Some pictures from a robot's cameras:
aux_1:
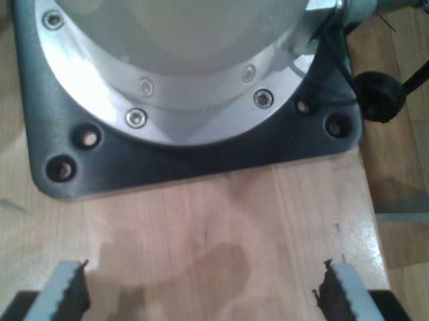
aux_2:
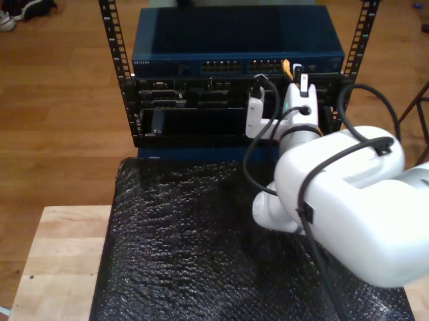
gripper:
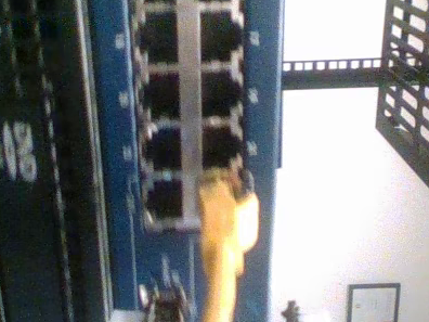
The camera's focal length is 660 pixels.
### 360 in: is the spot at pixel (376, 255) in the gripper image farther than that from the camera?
No

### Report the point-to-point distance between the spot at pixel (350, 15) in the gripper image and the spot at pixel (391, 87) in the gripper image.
96.8 in

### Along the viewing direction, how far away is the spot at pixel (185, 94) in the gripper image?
6.2 in

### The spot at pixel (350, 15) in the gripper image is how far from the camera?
115.1 in

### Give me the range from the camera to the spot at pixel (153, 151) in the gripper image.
6.5 in

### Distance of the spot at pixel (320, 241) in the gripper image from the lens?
156.6 in

